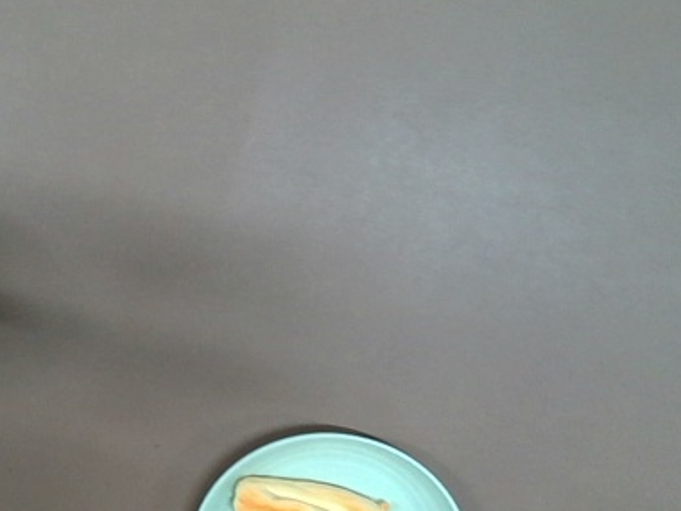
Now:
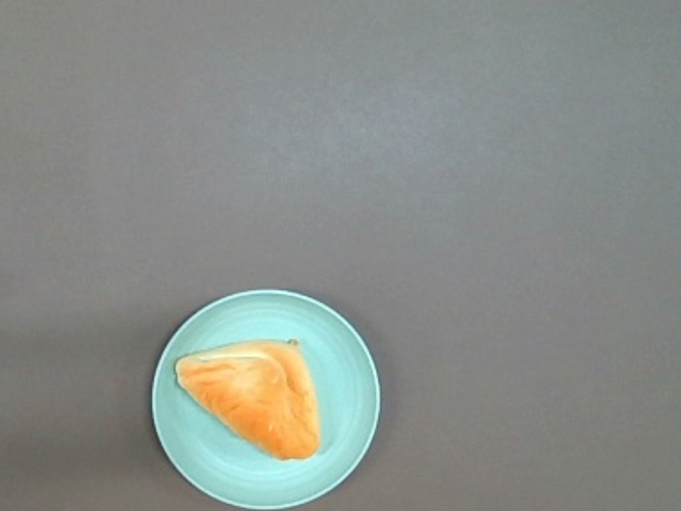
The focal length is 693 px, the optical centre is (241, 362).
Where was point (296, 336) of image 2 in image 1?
[389, 497]
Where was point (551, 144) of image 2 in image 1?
out of view
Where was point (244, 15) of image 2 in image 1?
[470, 103]
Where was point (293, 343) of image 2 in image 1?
[382, 505]
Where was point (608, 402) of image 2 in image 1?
out of view
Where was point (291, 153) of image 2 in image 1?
[464, 286]
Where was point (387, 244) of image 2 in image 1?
[538, 430]
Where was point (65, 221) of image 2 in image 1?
[165, 273]
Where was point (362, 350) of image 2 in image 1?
out of view
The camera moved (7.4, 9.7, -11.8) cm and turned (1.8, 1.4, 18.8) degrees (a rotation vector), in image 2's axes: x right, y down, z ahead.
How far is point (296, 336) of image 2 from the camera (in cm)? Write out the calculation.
Match in image 1: (389, 497)
Lens distortion: small
With the camera's turn undone = (389, 497) rotated by (-1.8, -1.4, -18.8) degrees = (411, 466)
Shift in y = 466 - 336 = 130 px
Pixels from centre = 466 - 362 = 104 px
Depth = (focal length · move down - pixels from centre · move ahead) / shift = (693 · 9.7 - 104 · (-11.8)) / 130 = (6722.1 - (-1227.2)) / 130 = 7949.3 / 130 = 61.1 cm
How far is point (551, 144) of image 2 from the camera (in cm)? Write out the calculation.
Match in image 1: out of view, so can't triangulate
Estimated depth ≈ 58.3 cm
